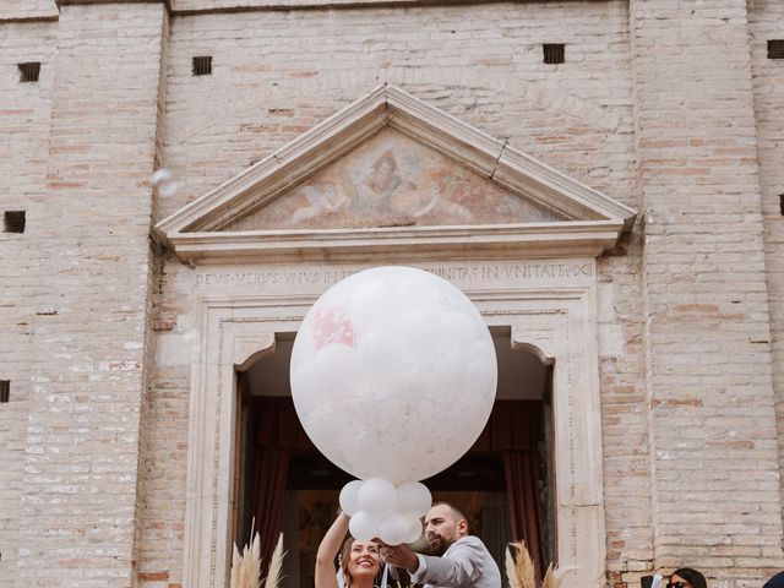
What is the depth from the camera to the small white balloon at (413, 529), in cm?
532.8
